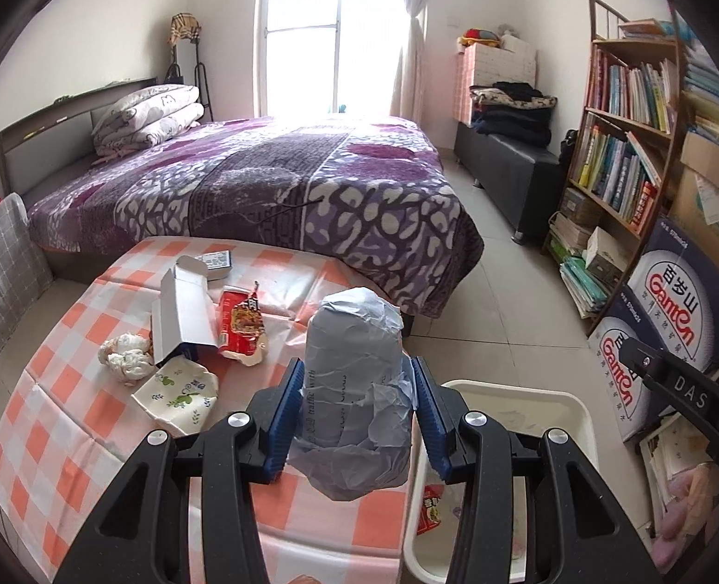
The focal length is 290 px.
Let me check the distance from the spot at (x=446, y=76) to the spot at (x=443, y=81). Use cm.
Around 5.7 cm
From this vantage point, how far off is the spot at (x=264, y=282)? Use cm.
Around 39.9 cm
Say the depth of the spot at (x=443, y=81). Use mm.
Around 1770 mm
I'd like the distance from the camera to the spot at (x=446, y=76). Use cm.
Around 173.6 cm
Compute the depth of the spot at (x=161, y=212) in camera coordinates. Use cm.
Around 50.9 cm
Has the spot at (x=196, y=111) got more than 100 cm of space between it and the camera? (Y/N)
Y
